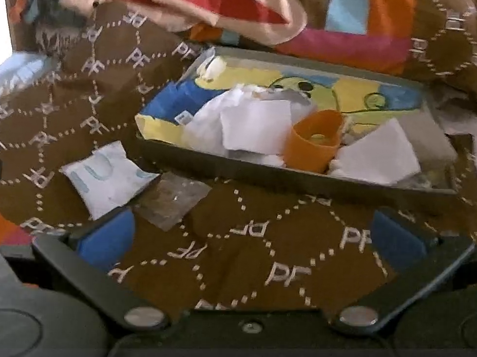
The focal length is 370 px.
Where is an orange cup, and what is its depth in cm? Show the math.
Location: (312, 146)
Edges: (289, 135), (340, 143)
Span in pixels = √((340 − 289)² + (143 − 135)²) = 52 px
Physical span ≈ 6.1 cm
Depth = focal length × physical span ÷ span in pixels = 370 × 6.1 ÷ 52 = 43.4 cm
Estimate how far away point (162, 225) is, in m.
0.354
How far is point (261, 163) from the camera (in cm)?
40.3
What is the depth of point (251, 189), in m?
0.409
